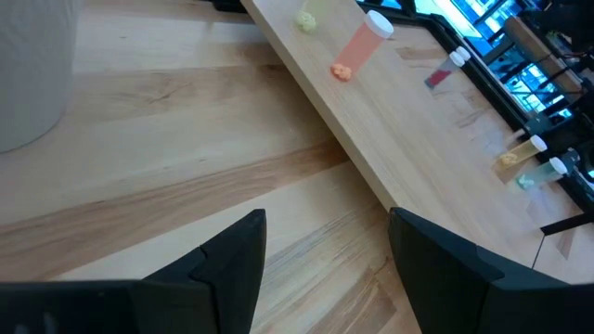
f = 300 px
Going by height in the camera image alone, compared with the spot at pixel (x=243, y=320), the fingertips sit higher.
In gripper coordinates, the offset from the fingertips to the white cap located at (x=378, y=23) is 55 mm to the right, 85 mm up and 181 mm forward.
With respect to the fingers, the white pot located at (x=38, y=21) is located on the left.
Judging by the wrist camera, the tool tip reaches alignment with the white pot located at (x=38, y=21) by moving up.
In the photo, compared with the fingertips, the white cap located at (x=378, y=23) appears higher.
